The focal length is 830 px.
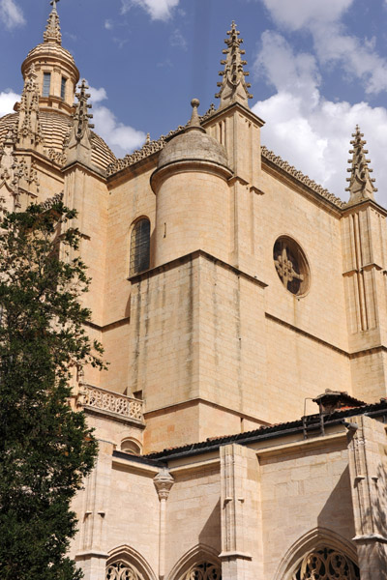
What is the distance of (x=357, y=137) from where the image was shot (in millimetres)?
34344

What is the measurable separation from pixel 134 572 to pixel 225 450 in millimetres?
3301

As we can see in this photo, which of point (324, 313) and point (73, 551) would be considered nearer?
point (73, 551)

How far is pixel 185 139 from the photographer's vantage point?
26500 millimetres

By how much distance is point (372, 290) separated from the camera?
1209 inches

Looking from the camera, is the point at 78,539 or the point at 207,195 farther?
the point at 207,195

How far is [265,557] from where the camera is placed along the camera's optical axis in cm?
1677

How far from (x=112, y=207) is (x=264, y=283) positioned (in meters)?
7.26

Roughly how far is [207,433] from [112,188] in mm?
11806

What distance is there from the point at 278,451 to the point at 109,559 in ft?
13.4

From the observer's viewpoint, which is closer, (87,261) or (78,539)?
(78,539)

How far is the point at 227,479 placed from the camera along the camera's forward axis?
55.4ft

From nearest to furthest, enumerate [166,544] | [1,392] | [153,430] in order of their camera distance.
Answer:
[1,392] < [166,544] < [153,430]

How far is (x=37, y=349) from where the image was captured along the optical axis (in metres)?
14.8

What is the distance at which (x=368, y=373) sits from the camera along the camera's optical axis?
29.8 m

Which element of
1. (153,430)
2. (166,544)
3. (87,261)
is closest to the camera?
(166,544)

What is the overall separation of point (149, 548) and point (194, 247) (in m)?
9.82

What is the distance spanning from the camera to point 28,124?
36.9 metres

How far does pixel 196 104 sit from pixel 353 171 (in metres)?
8.99

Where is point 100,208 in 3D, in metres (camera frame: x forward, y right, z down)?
(29.75, -3.35, -2.94)

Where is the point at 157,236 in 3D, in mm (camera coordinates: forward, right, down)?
(26031, -1140, -1687)

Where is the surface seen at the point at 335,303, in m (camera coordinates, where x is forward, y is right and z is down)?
(30.78, 5.27, 0.49)

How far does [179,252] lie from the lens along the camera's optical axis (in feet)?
82.0
